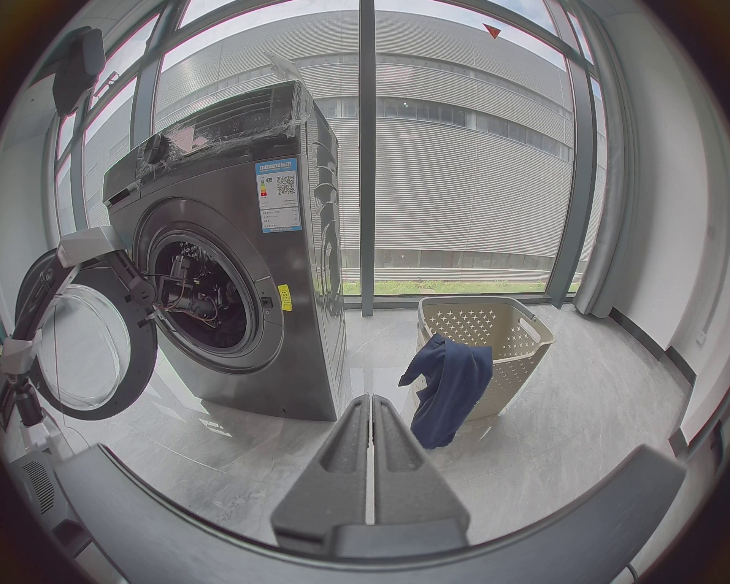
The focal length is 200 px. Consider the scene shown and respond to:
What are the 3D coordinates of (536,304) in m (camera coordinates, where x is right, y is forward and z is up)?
(1.351, 1.267, -0.108)

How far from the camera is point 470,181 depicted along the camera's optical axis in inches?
37.30

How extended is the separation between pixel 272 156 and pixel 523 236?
1.491 meters

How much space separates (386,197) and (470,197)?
48.7 centimetres

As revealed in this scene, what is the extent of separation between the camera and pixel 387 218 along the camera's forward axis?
1043 millimetres

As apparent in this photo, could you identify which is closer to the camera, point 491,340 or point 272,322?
point 272,322

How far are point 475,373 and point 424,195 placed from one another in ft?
3.060

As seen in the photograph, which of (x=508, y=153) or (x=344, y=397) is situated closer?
(x=344, y=397)

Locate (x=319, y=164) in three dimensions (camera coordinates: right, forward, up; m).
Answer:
(-0.091, 0.341, 0.246)

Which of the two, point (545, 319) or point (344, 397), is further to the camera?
point (545, 319)

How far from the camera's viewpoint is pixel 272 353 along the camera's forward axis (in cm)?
43.3

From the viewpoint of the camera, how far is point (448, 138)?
0.842 m

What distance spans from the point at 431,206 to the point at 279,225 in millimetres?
951

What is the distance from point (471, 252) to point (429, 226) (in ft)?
1.114

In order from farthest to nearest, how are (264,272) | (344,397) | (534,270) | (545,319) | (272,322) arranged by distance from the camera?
(534,270) > (545,319) > (344,397) > (272,322) > (264,272)

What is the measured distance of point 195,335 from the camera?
0.440 metres

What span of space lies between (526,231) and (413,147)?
0.936 metres

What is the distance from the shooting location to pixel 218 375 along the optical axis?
49.0 cm

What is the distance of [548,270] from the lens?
4.002 feet

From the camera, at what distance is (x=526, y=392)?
2.050 ft

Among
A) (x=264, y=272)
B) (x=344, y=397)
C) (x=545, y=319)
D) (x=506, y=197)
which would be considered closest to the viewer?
(x=264, y=272)

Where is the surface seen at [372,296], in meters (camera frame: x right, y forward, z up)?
(0.036, 1.108, -0.031)

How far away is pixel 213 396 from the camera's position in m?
0.558
